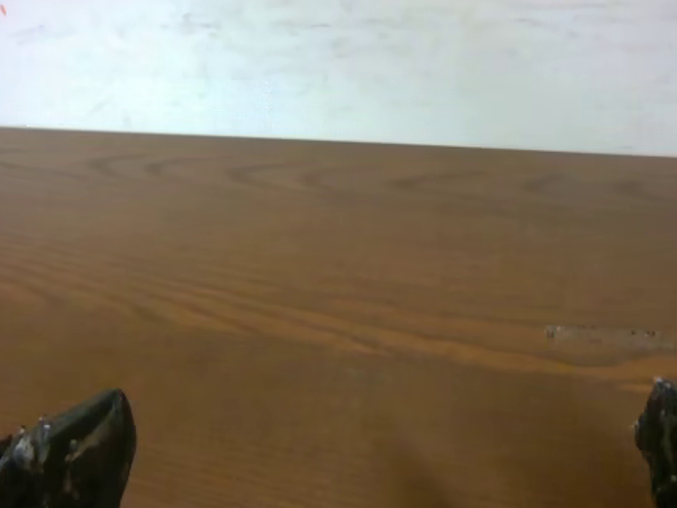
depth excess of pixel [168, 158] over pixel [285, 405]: 13.3 inches
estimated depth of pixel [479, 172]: 21.5 inches
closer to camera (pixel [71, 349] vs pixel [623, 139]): pixel [71, 349]
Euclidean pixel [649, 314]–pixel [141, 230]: 17.8 inches
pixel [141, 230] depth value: 20.2 inches
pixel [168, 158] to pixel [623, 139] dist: 21.1 inches
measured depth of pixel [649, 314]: 13.6 inches
